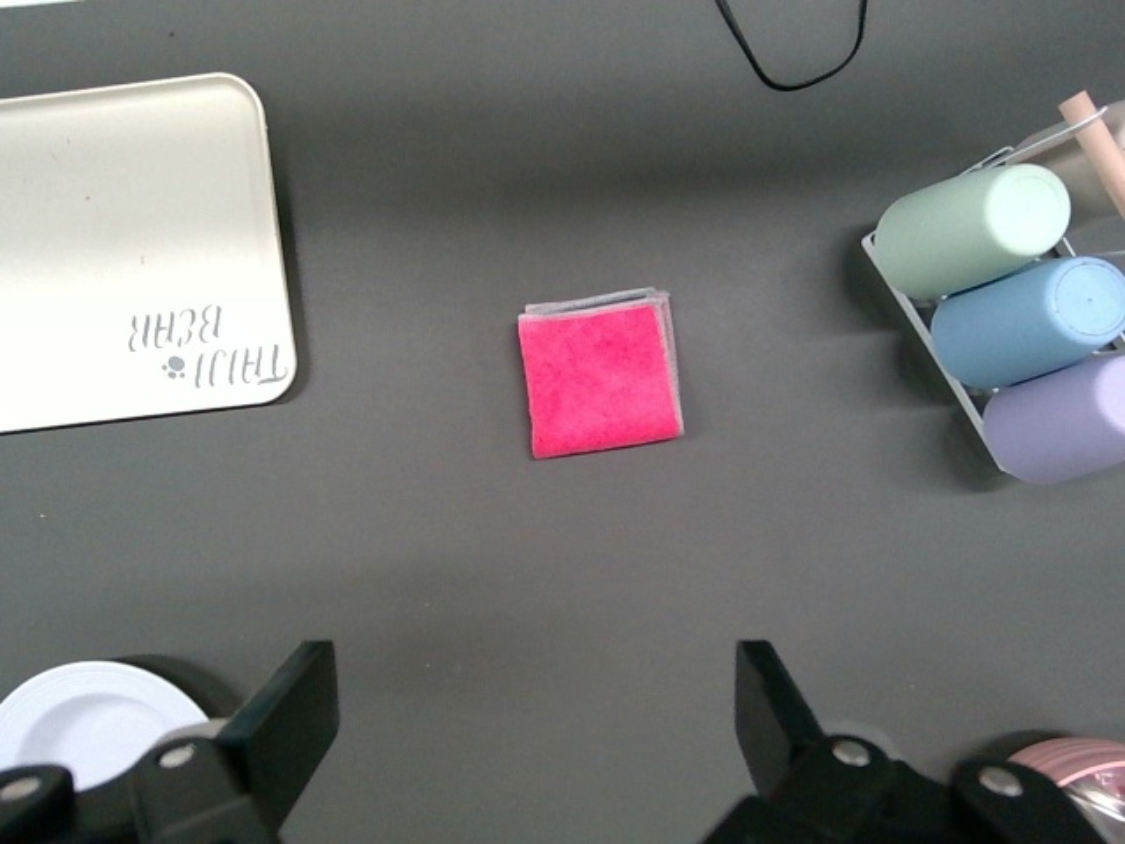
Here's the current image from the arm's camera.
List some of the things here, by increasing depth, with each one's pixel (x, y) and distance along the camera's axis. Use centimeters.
- green cup: [972, 229], 39.8 cm
- blue cup: [1039, 319], 39.9 cm
- purple cup: [1067, 424], 42.0 cm
- pink striped object: [1069, 760], 50.1 cm
- pink cloth: [602, 371], 53.7 cm
- white plate: [143, 275], 56.3 cm
- white plate: [95, 720], 57.9 cm

